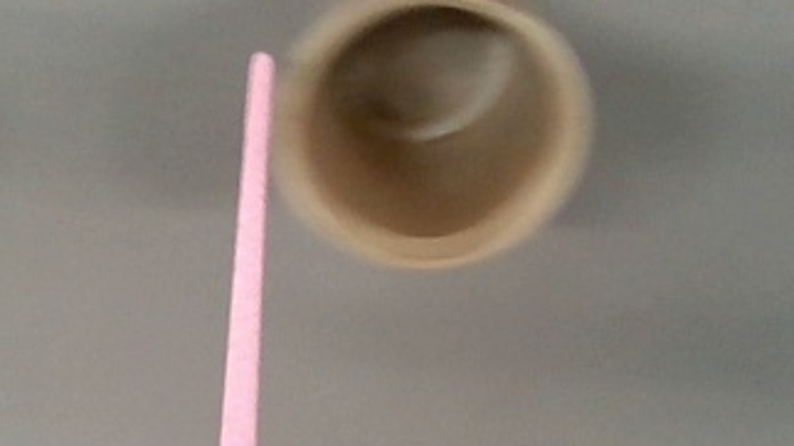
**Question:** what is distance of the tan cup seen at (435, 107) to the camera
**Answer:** roughly 37.5 cm

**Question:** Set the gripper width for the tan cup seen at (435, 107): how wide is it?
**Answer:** roughly 8.5 cm

